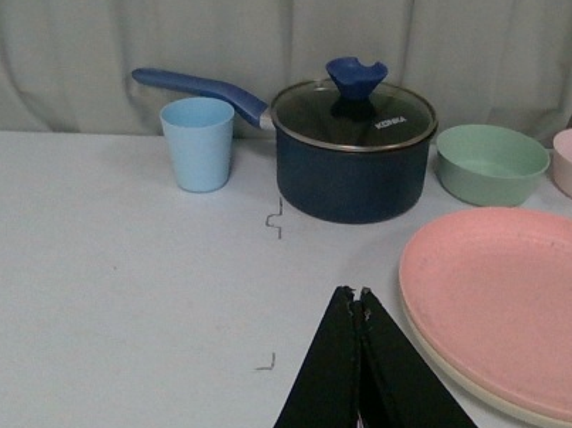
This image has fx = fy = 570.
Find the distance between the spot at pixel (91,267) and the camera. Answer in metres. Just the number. 0.509
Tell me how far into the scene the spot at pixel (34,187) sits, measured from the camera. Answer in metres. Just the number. 0.609
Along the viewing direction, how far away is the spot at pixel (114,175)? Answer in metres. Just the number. 0.631
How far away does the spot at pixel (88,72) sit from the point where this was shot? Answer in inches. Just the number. 24.9
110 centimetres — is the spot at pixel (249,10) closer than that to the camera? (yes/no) Yes.
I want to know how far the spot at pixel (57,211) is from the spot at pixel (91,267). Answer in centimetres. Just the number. 10.2
